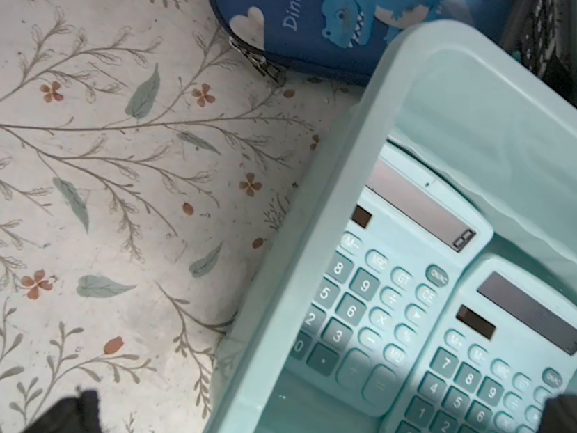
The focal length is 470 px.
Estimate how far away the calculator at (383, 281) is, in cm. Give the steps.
True size ~ 14.5 cm
Opposite edges: (320, 388), (444, 181)
Apparent size = sqrt((444 - 320)**2 + (388 - 181)**2) = 241 px
Distance = focal length * true size / apparent size = 470 * 14.5 / 241 = 28.3 cm
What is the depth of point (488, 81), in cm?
20.7
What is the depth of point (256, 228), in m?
0.31
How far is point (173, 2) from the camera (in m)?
0.30
